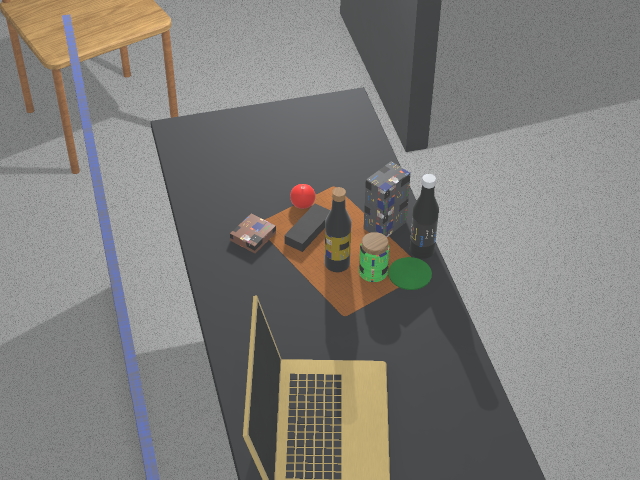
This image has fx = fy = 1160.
What is the depth value of the coaster at <409, 273>?
2.72 m
Relative to the camera, is the spot at <203, 415> farther off than the jar at <374, 257>?
yes
Work out how far the block at <307, 228> is from the camera's viewpoint.
2.79 m
Does the camera see the spot at <361, 77> from a shorter distance than the laptop at <314, 414>?
no
